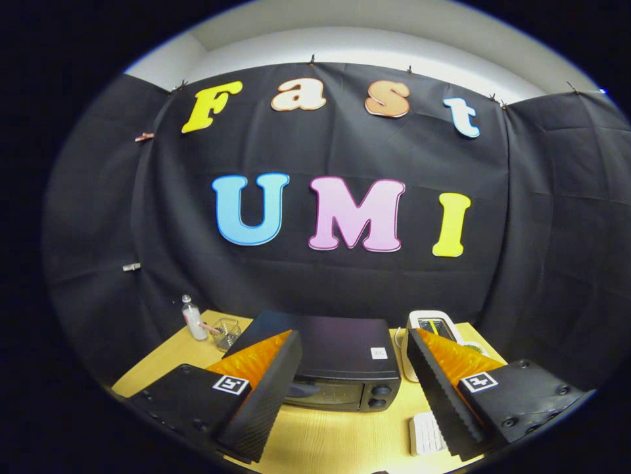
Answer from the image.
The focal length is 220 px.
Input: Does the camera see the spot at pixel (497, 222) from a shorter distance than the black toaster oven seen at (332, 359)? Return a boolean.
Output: false
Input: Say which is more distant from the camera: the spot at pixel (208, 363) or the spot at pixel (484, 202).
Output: the spot at pixel (484, 202)
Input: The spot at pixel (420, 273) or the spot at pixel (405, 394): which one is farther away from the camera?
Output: the spot at pixel (420, 273)
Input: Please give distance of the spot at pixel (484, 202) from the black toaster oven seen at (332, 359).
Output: 0.990 m
